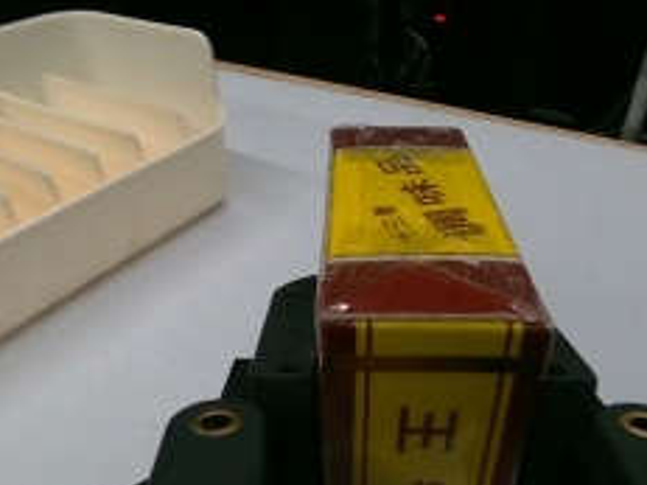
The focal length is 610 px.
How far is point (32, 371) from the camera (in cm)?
26.0
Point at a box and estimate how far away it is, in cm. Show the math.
Location: (429, 391)
Endpoints: (320, 384), (536, 384)
Size in the image = 536 - 320 = 216 px
Physical size ≈ 2.5 cm
Distance from the camera = focal length * physical size / size in the image = 610 * 2.5 / 216 = 7.1 cm
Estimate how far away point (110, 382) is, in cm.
25.5
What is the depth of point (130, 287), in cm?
30.4
